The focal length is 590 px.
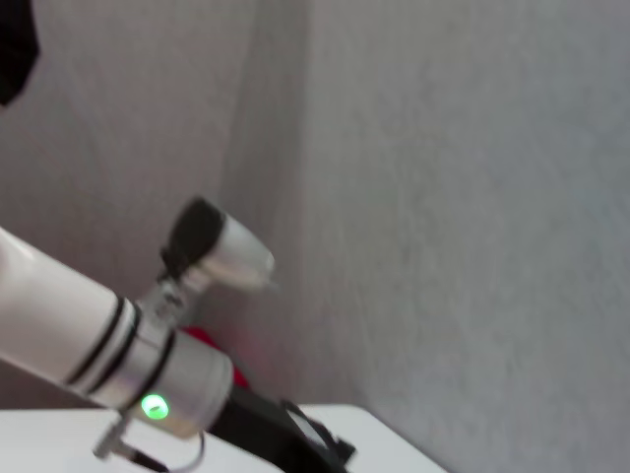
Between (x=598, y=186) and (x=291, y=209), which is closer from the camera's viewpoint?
(x=598, y=186)

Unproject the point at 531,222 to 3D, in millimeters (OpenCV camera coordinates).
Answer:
(244, -18, 697)

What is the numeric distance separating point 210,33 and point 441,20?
90.6 centimetres

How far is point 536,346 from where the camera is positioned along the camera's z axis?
66.5 cm

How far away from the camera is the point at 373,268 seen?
996 mm

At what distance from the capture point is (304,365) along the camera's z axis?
1176mm

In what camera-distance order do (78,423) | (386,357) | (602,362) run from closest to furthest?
(602,362) < (78,423) < (386,357)

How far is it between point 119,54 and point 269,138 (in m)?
0.460

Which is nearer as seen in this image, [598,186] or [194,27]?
[598,186]

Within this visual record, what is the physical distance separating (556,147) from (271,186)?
0.866 m

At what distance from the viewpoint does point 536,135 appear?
70.9 cm

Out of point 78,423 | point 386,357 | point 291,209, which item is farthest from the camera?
point 291,209

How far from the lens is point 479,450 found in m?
0.729

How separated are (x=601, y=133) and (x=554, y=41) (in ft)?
0.480

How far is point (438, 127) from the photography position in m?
0.886

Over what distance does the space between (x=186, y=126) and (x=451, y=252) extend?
106.5 cm

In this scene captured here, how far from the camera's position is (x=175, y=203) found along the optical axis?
1.701m

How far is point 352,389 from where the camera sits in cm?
101.0

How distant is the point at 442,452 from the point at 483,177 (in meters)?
0.366

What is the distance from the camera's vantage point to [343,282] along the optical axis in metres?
1.082

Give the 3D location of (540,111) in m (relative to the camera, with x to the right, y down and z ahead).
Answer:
(0.259, -0.149, 0.709)

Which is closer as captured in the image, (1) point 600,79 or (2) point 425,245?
(1) point 600,79

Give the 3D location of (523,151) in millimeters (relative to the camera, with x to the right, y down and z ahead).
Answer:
(244, -105, 726)
